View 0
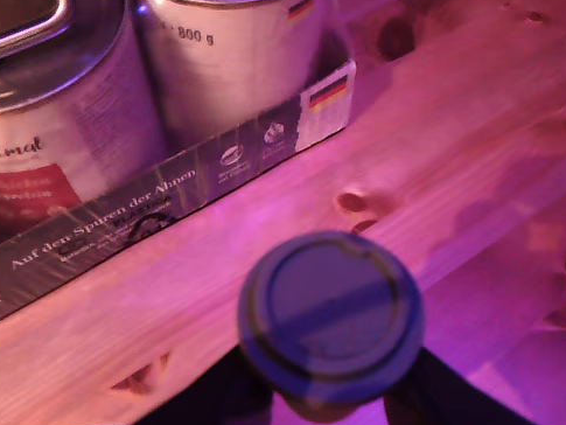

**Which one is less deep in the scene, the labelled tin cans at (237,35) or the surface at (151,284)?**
the labelled tin cans at (237,35)

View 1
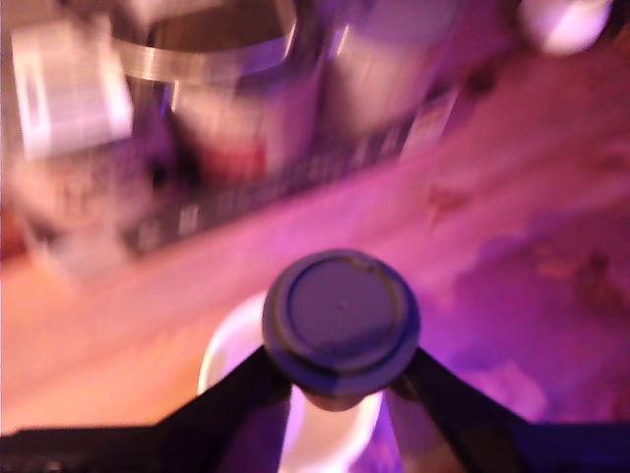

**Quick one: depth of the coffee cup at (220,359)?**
8.1 inches

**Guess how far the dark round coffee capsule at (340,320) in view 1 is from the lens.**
3.5 inches

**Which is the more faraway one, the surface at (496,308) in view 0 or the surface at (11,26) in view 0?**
the surface at (496,308) in view 0

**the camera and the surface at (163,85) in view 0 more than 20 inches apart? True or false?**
false

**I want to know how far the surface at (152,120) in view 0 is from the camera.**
9.8 inches

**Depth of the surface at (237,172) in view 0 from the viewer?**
11.5 inches

